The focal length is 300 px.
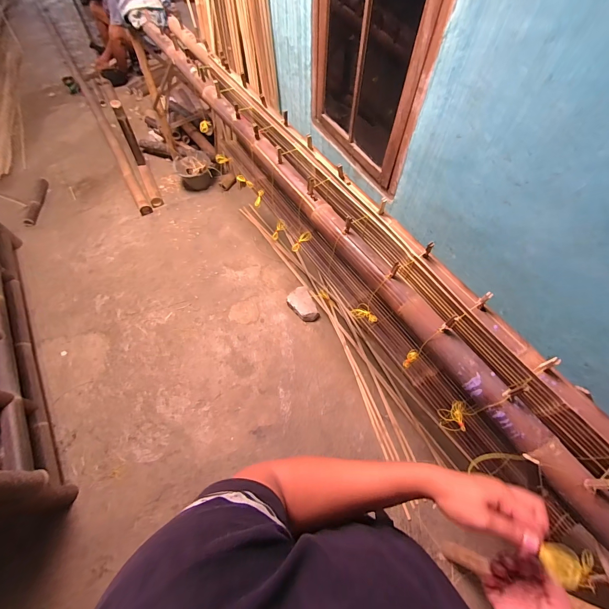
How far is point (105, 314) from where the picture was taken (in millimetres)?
1727

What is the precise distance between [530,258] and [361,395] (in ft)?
3.09

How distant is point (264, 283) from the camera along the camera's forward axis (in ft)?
6.02

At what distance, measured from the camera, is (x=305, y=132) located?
5.633 feet

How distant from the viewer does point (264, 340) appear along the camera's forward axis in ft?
5.52

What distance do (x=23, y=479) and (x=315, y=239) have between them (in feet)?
4.31

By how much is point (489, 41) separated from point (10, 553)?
2256 mm

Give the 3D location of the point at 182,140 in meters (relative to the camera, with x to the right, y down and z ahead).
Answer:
(-0.957, -1.290, 2.380)

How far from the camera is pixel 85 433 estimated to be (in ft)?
4.59

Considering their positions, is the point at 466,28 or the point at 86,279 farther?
the point at 86,279

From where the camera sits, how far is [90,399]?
1.49 meters

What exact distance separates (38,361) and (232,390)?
1.02 m

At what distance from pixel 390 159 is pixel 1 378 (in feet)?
5.69

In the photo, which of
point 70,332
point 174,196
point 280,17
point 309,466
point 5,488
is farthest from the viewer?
point 174,196

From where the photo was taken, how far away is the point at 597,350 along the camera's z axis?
0.83 m

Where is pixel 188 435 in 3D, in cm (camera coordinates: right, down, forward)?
(-54.1, 60.9, 141.2)

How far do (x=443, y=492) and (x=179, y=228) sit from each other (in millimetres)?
2112

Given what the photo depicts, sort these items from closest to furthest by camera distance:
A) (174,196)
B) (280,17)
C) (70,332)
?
(280,17) < (70,332) < (174,196)

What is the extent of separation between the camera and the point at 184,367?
5.198 ft

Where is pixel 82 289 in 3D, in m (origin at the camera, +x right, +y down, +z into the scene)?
(-1.339, -0.090, 1.829)

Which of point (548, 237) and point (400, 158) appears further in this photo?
point (400, 158)

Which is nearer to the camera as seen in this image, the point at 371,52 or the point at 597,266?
the point at 597,266

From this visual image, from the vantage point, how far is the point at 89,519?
4.306ft
